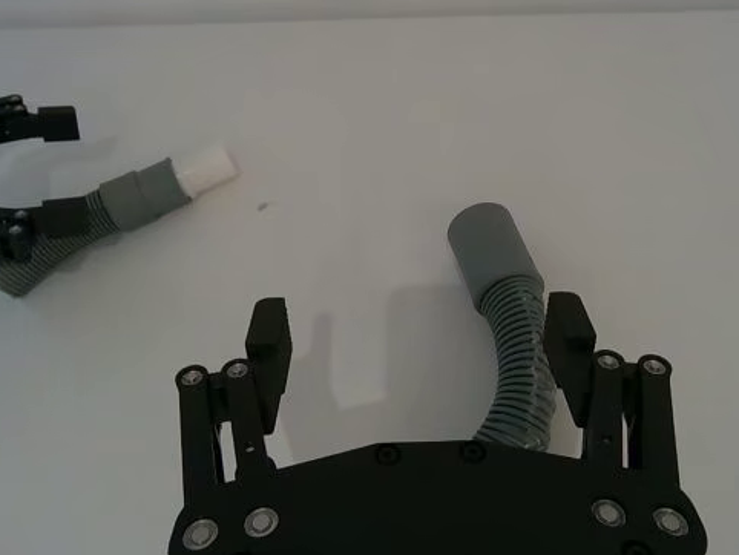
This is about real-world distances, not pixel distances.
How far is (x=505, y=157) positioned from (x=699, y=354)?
0.130 m

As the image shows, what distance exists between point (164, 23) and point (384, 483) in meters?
0.439

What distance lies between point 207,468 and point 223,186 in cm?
20.7

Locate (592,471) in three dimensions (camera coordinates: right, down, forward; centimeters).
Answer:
(4.2, 3.6, 11.2)

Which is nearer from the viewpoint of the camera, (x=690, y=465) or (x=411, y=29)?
(x=690, y=465)

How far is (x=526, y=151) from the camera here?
0.294 m

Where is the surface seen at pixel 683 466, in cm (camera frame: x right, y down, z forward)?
(10.0, 6.1, 19.1)

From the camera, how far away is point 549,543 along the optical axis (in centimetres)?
10.0

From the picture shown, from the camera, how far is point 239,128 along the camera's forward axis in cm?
34.8

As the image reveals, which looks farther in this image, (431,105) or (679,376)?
(431,105)

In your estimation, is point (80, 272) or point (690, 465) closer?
point (690, 465)

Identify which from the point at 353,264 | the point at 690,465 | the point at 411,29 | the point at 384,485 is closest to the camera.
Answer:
the point at 384,485

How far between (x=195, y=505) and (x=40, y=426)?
172 millimetres

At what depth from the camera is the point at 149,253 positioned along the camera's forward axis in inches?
11.72

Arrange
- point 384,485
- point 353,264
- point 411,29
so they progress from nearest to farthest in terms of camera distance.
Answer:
point 384,485, point 353,264, point 411,29

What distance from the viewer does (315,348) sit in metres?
0.248

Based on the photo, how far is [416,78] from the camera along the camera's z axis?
34.6 cm

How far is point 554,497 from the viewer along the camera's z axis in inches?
4.24

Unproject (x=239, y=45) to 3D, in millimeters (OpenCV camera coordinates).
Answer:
(-88, -159, 407)

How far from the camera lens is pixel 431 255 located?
0.871ft

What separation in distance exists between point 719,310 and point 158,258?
0.246m

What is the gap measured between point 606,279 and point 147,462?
0.191 metres

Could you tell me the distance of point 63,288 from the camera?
29.5 centimetres
